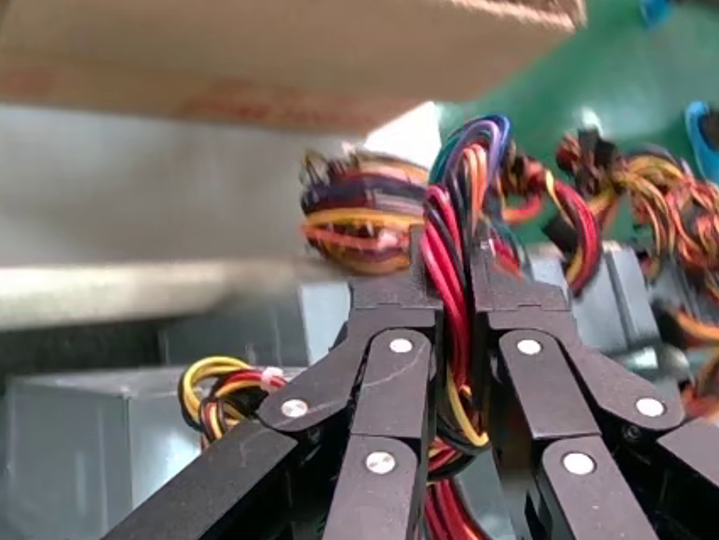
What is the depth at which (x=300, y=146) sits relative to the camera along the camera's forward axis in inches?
27.77

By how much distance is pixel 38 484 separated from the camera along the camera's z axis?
0.356 m

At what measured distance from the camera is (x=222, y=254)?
0.639 metres

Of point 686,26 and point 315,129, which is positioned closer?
point 315,129

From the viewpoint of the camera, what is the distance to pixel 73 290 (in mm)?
360

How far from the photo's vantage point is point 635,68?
8.799ft

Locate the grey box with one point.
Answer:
(85, 447)

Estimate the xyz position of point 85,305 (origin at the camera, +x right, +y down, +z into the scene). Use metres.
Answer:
(-0.132, 0.017, 0.365)

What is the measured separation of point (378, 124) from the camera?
70.7cm

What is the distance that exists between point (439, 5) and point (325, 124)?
0.793 feet

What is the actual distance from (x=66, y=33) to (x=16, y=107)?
164 millimetres

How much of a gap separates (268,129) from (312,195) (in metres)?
0.315

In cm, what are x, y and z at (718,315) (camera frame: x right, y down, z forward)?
(26.8, 3.4, 53.6)

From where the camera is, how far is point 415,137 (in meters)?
0.782

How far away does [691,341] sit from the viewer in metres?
0.468

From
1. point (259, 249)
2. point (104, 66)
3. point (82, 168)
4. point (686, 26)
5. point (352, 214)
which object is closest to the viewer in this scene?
point (352, 214)

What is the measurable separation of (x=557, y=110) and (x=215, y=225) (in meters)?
1.975

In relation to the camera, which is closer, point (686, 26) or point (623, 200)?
point (623, 200)
